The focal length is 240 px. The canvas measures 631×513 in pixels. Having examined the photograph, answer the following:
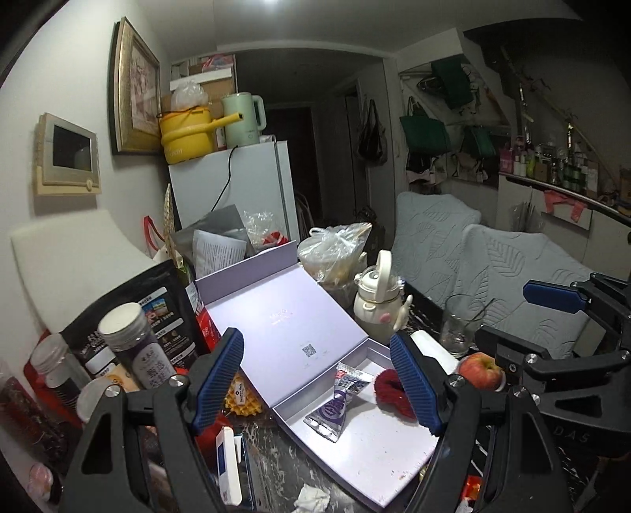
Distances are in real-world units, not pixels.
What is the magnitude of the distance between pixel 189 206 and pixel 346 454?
0.977 metres

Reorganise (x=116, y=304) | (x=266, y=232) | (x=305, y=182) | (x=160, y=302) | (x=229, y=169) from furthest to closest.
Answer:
(x=305, y=182) → (x=229, y=169) → (x=266, y=232) → (x=160, y=302) → (x=116, y=304)

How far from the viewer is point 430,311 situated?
0.561 metres

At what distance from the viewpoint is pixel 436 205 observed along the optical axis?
867 millimetres

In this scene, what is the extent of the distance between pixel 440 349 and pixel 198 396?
0.460m

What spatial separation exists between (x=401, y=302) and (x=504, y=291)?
31.8 centimetres

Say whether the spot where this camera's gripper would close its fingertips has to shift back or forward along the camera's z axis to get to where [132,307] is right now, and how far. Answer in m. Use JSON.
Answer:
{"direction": "forward", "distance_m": 0.073}

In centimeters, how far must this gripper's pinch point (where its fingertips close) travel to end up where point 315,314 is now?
32.3

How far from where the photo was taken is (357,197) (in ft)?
10.193

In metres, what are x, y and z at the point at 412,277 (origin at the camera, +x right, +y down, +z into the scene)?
(0.398, 0.042, 0.930)

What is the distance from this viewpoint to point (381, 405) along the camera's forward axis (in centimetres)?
35.2

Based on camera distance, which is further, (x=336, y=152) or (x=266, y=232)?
(x=336, y=152)

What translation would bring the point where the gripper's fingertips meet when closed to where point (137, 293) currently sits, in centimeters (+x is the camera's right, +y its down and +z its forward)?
(-25.3, 0.3, 14.7)

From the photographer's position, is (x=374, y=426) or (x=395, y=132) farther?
(x=395, y=132)

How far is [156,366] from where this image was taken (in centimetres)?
20.4

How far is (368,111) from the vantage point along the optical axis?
1.987 metres

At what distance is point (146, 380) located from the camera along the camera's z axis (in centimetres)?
19.5

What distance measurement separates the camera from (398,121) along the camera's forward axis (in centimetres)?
165.4

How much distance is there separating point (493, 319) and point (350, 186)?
2947mm

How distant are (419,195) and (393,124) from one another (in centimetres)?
112.6

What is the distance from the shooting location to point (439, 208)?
2.794 feet

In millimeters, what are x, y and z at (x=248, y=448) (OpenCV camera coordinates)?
(-92, 251, 257)

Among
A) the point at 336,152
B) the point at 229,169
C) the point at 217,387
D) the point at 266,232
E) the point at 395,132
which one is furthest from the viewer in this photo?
the point at 336,152

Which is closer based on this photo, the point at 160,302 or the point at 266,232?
the point at 160,302

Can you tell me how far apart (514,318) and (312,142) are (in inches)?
148.71

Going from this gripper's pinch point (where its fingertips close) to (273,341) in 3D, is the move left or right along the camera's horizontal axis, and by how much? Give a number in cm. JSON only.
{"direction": "left", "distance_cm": 6.9}

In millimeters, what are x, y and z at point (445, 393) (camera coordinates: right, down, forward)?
(46, 45, 68)
